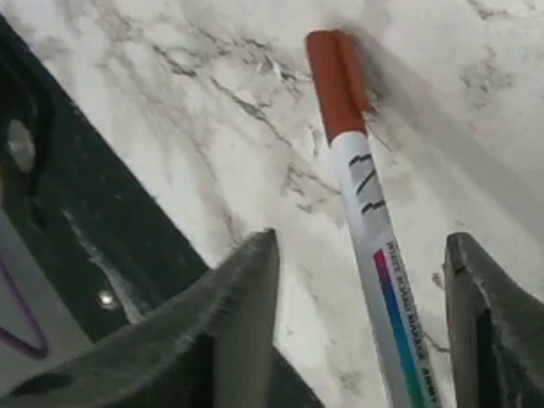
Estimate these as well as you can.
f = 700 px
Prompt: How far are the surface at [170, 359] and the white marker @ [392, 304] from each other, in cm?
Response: about 6.0 centimetres

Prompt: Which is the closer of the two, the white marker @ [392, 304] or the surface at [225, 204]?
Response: the white marker @ [392, 304]

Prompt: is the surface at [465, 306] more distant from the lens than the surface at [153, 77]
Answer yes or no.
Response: no

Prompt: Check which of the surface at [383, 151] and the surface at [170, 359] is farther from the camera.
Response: the surface at [383, 151]

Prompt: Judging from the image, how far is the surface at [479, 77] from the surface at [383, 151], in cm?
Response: about 4.2 centimetres

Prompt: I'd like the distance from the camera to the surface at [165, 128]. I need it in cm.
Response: about 30.0 centimetres

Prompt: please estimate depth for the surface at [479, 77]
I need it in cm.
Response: about 17.1 centimetres

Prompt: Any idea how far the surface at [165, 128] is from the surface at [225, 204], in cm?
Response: about 4.6 centimetres

